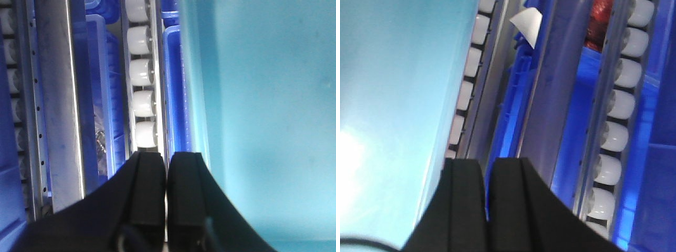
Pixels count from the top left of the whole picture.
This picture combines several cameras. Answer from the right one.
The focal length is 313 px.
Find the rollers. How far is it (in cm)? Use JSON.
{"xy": [617, 111], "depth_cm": 33.2}
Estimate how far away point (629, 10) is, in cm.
35.3
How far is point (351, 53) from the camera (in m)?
0.26
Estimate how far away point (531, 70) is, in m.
0.30
